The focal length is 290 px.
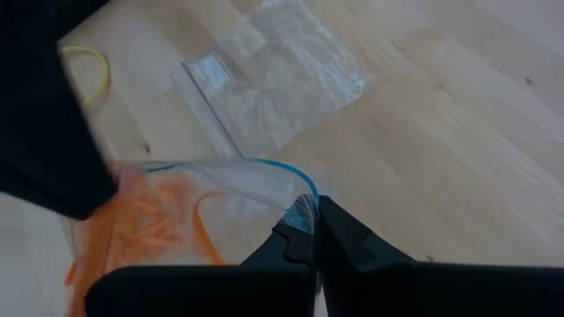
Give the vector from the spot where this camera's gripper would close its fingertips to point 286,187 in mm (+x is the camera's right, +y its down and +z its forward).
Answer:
(-7, 7, 153)

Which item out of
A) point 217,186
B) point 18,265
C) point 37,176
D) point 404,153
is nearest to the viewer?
point 37,176

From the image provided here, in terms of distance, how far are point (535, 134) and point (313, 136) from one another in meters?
0.184

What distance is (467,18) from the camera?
0.902 ft

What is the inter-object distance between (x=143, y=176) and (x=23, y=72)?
0.738 ft

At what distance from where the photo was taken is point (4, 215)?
12.86 inches

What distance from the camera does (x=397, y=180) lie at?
0.244 m

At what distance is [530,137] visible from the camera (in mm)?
232

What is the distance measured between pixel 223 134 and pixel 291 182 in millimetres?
90

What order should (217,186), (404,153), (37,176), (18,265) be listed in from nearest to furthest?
1. (37,176)
2. (404,153)
3. (217,186)
4. (18,265)

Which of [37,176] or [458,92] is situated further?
[458,92]

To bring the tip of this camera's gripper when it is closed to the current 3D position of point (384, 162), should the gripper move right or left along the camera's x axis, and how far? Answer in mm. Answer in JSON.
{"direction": "right", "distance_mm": 79}

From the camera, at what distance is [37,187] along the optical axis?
9.0cm

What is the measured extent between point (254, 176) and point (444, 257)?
0.568 feet

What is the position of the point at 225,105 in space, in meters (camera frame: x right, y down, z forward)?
(-0.062, -0.059, 0.305)

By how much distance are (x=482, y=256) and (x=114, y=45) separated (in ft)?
1.518

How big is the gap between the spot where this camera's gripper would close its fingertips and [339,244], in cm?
4.3

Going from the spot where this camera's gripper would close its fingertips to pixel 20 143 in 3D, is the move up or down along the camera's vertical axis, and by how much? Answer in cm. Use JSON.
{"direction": "up", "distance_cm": 2.3}

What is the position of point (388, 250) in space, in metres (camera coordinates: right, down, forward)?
(0.023, 0.020, 0.062)

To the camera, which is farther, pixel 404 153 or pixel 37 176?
pixel 404 153

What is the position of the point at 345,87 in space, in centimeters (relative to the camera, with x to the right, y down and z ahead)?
(6.2, -7.1, 28.0)

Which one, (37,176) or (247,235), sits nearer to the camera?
(37,176)

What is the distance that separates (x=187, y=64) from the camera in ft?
1.091

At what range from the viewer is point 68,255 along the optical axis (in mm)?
293

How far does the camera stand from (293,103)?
288mm

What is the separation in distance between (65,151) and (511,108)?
30.9 cm

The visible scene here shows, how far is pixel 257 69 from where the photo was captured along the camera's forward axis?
0.309m
